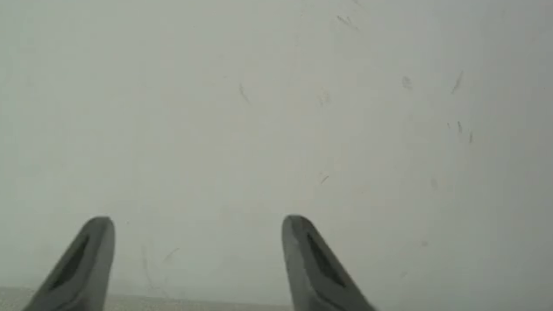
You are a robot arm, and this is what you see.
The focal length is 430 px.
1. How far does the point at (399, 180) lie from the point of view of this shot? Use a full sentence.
The camera is separated from the point at (399, 180) by 599 millimeters.
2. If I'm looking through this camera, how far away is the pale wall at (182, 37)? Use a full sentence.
The pale wall at (182, 37) lies at roughly 520 millimeters from the camera.
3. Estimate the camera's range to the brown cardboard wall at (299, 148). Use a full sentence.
I don't see the brown cardboard wall anywhere in the frame.
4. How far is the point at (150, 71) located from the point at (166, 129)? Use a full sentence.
The distance from the point at (150, 71) to the point at (166, 129) is 75 millimeters.
